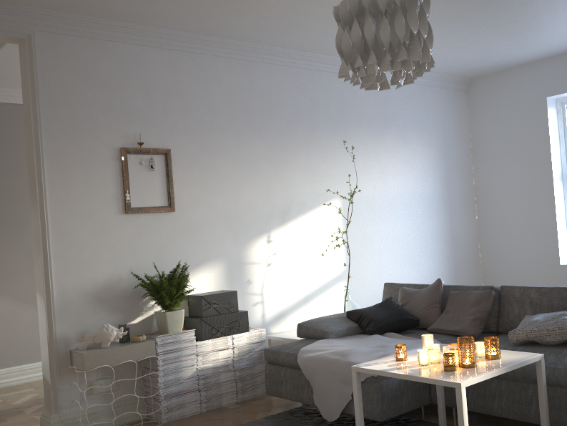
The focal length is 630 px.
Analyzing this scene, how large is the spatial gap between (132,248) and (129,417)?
3.83ft

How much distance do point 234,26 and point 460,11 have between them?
170 centimetres

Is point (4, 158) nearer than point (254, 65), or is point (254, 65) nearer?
point (254, 65)

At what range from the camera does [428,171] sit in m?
6.69

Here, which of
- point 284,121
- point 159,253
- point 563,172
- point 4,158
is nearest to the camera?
point 159,253

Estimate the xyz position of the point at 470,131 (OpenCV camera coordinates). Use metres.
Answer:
(2.12, -0.92, 7.21)

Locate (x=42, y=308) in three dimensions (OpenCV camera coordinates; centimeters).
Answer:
(-157, 63, 412)

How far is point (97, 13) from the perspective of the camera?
4.29 m

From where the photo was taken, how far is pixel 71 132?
428cm

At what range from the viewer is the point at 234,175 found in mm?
5101

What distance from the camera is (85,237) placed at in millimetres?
4285

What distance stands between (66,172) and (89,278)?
72 centimetres

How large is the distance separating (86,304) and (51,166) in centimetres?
95

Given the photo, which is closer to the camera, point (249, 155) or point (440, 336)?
point (440, 336)

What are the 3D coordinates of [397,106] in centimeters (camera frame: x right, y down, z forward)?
(116, -108, 645)

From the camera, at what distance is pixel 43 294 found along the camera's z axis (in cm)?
410

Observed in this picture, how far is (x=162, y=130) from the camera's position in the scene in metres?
4.72

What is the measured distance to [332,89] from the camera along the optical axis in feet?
19.3

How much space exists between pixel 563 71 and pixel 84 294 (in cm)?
504

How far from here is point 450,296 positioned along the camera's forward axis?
15.3ft

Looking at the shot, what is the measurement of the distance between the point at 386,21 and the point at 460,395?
1632 millimetres

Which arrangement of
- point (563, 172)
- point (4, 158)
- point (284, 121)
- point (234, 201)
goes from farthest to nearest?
point (563, 172), point (4, 158), point (284, 121), point (234, 201)

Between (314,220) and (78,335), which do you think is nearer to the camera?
(78,335)
